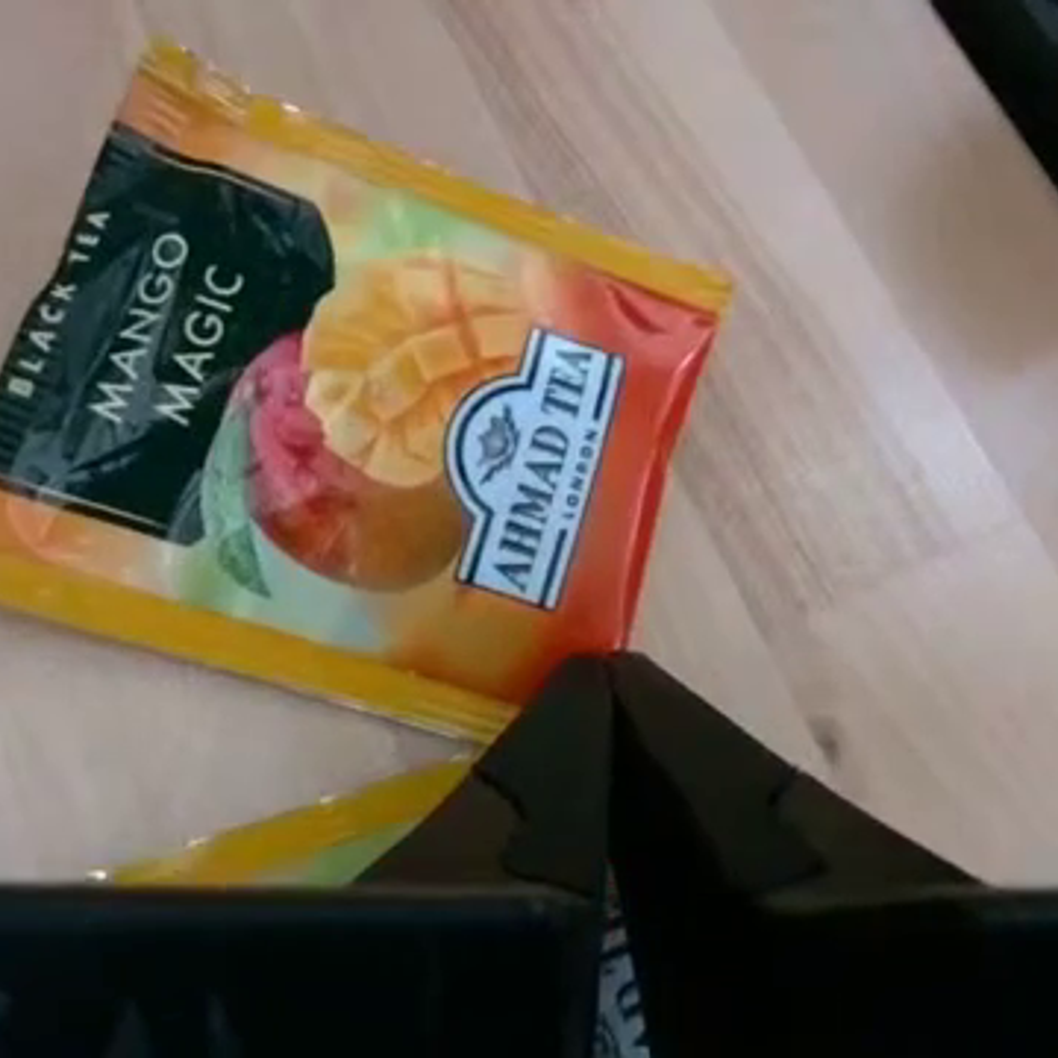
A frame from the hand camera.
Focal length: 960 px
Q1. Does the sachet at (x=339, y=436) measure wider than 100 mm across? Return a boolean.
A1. False

